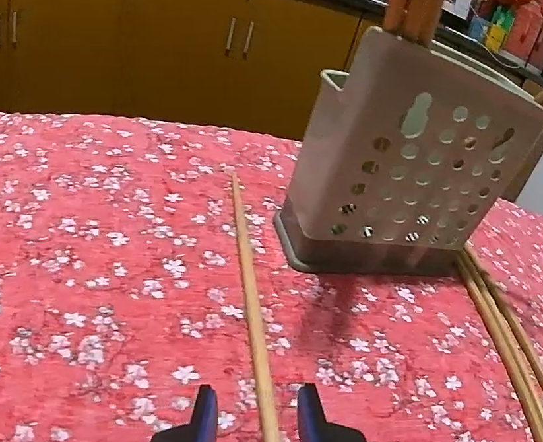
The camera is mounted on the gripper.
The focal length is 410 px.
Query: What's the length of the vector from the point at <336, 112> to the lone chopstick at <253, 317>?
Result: ~4 inches
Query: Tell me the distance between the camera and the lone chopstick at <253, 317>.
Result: ~8 inches
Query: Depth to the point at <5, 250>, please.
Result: ~8 inches
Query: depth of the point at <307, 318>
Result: ~8 inches
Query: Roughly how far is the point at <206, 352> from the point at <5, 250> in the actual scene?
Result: ~5 inches
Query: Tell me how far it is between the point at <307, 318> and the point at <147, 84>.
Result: ~50 inches
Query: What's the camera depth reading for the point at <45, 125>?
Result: ~12 inches
